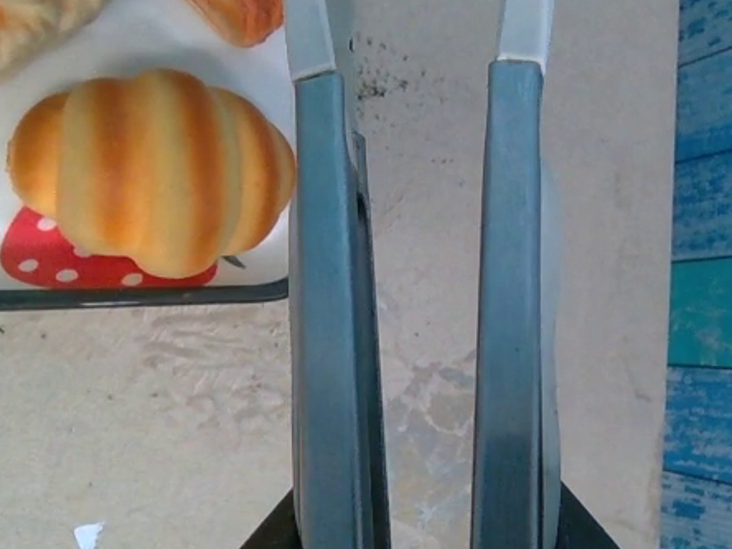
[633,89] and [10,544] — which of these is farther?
[633,89]

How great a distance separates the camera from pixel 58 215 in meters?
0.212

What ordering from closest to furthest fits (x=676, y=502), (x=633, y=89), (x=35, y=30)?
(x=35, y=30) < (x=633, y=89) < (x=676, y=502)

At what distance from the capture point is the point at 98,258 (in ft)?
0.766

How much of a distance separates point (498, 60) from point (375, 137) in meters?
0.222

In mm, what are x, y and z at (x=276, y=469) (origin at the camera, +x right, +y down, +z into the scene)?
(-37, 81, 271)

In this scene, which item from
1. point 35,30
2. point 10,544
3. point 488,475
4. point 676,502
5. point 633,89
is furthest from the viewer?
point 676,502

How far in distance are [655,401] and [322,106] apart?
38.6 cm

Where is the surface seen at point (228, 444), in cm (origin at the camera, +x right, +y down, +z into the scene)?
(-5.5, 6.8, 26.1)

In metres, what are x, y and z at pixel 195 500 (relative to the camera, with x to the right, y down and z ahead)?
(-0.066, 0.088, 0.254)

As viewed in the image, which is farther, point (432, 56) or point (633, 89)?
point (633, 89)

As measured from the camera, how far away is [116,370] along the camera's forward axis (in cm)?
24.2

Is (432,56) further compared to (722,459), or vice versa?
(722,459)

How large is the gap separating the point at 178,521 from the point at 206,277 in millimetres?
94

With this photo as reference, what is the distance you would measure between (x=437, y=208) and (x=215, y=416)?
0.471 feet

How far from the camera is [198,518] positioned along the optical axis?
25.4cm

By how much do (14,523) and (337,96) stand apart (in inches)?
8.17

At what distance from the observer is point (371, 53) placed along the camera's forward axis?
30.5 cm

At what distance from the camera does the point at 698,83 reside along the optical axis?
0.487m

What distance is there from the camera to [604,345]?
1.249ft

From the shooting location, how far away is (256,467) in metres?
0.267

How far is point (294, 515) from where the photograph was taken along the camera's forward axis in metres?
0.084

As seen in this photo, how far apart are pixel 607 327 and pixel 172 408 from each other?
258 mm
